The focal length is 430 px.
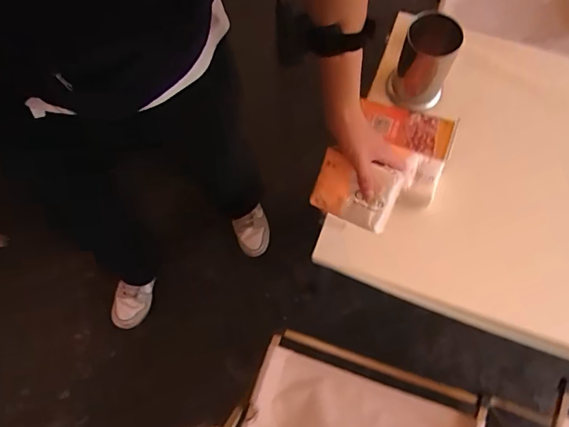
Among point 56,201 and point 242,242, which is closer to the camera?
point 56,201

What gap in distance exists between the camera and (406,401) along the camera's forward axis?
0.845 meters

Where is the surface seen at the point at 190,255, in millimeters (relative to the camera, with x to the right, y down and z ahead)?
(-269, 122, 1262)

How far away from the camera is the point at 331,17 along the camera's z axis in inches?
18.78

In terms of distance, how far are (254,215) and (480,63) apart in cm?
95.1

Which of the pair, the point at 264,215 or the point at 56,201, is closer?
the point at 56,201

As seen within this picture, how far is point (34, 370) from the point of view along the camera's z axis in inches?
46.28

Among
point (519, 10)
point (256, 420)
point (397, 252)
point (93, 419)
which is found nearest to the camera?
point (397, 252)

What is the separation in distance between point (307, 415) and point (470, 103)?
4.192 ft

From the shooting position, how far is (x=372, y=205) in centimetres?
58.0

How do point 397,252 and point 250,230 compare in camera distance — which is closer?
point 397,252

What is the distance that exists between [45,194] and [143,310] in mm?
481

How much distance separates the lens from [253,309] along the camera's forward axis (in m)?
1.232

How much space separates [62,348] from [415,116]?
110.1 centimetres

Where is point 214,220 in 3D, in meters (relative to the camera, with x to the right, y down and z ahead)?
(-0.203, 0.022, 1.280)

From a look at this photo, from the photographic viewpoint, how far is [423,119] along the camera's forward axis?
835 millimetres

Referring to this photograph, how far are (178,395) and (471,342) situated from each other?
0.809 metres

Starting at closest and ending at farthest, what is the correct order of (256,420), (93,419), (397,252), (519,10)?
1. (397,252)
2. (256,420)
3. (93,419)
4. (519,10)

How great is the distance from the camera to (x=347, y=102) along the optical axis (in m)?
0.542

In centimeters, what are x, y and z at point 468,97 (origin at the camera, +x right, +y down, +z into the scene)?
(68.0, -42.7, 158.1)

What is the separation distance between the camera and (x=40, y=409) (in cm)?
114.9

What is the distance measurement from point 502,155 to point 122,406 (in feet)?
4.724

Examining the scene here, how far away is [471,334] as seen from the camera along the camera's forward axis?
115.8 cm
